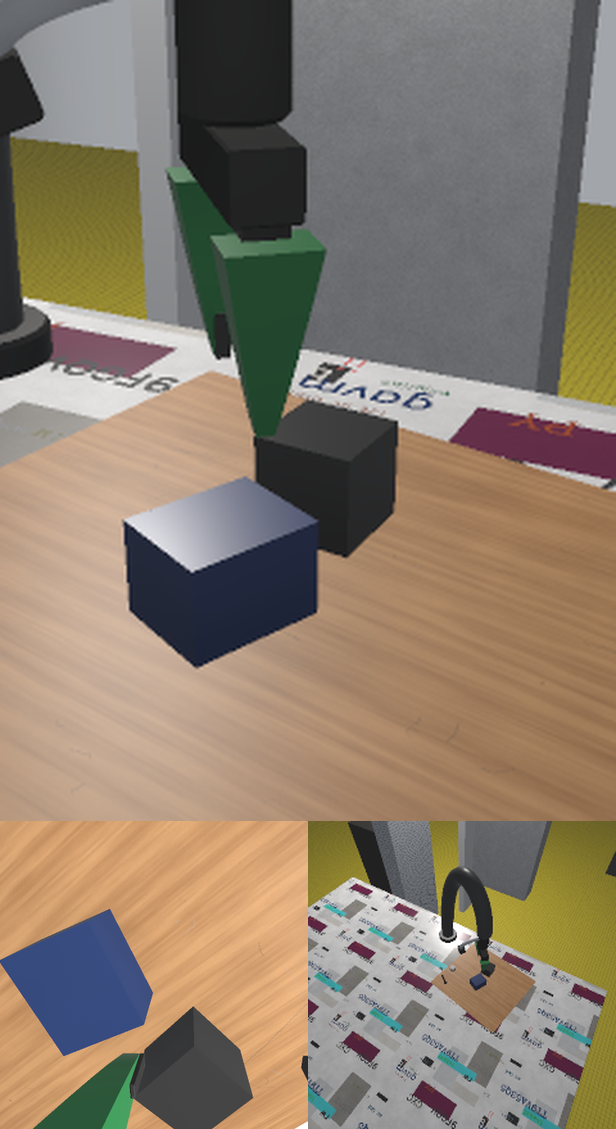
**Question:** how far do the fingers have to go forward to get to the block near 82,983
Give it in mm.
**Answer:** 17

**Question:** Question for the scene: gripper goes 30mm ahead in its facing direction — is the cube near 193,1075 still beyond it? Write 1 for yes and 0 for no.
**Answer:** 0

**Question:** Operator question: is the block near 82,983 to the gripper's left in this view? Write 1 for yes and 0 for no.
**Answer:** 1

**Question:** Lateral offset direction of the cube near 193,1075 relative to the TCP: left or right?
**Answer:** left

